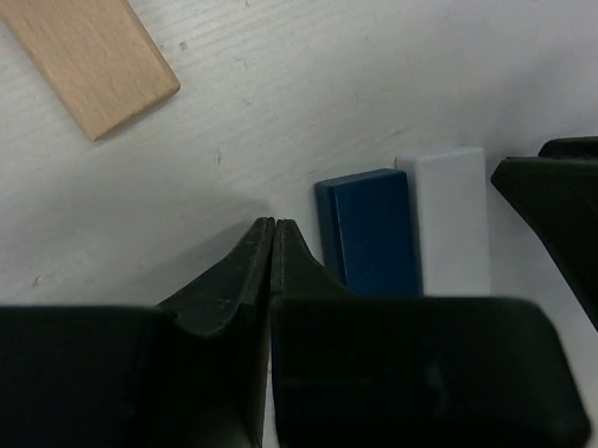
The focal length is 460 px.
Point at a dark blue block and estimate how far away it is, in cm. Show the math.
Location: (364, 208)
Edge pixels: (321, 243), (412, 230)
Size in the image = sqrt((412 - 321)^2 + (243 - 230)^2) = 92 px
Actual size ≈ 3.3 cm
Distance from the camera = focal length * actual size / size in the image = 460 * 3.3 / 92 = 16.5 cm
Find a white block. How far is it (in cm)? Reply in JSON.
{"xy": [446, 180], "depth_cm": 16.8}
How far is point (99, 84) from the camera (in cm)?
12.6
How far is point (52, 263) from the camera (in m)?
0.142
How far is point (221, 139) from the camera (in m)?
0.152
